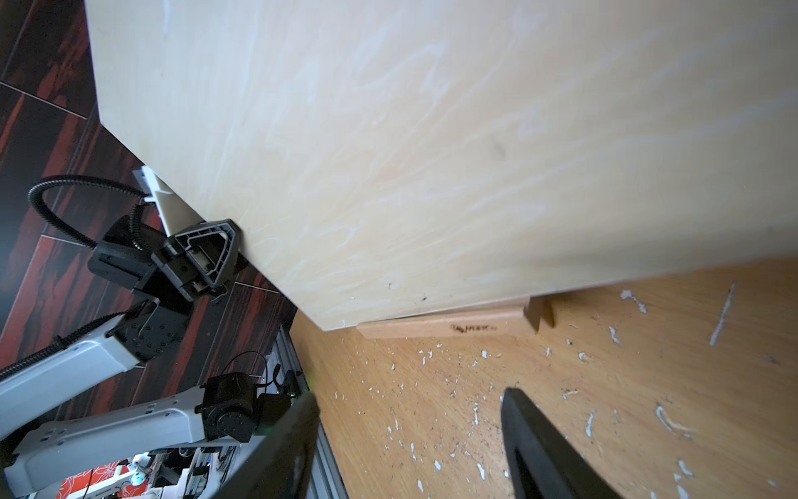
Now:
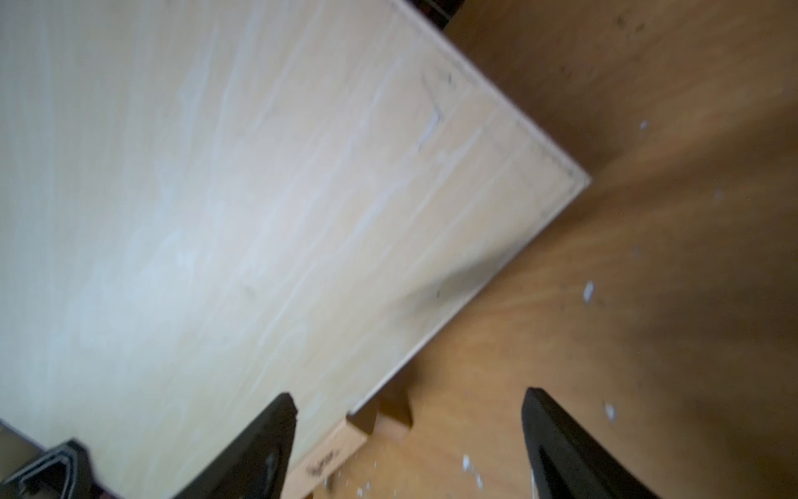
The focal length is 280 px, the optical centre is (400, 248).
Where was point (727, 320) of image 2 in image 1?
out of view
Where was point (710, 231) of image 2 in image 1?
out of view
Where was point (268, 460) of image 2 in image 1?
on the gripper
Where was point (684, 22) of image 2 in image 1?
out of view
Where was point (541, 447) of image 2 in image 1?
on the gripper
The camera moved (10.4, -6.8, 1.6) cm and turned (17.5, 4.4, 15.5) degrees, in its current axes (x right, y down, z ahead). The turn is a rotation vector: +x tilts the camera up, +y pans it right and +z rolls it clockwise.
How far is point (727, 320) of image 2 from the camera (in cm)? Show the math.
In image 1: out of view, so can't triangulate
Depth ≈ 8.8 cm
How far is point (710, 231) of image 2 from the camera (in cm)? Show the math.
In image 1: out of view, so can't triangulate
Depth ≈ 9.7 cm
